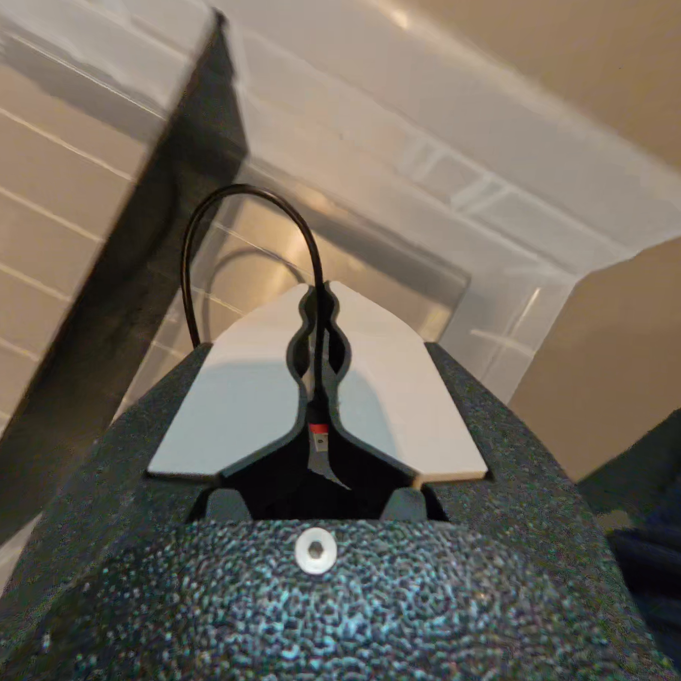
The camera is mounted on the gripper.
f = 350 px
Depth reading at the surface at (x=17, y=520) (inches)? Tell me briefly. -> That's 4.8 inches.
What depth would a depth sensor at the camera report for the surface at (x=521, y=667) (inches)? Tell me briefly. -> Its depth is about 1.7 inches.
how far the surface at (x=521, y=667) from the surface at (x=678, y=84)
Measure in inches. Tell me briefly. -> 10.8 inches
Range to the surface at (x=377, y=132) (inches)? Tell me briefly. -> About 4.4 inches.
